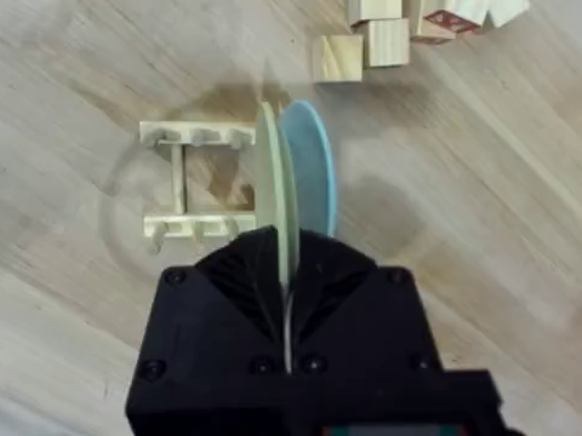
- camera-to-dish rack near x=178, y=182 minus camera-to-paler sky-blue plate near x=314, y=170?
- 8.6 cm
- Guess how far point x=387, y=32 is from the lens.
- 30.3 cm
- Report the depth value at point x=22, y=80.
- 29.4 cm
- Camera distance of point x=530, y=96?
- 36.6 cm
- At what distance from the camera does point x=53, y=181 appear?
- 31.3 cm
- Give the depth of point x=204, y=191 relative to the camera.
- 33.4 cm
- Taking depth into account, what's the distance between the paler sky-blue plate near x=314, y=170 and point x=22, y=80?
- 21.4 cm
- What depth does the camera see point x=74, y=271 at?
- 33.1 cm
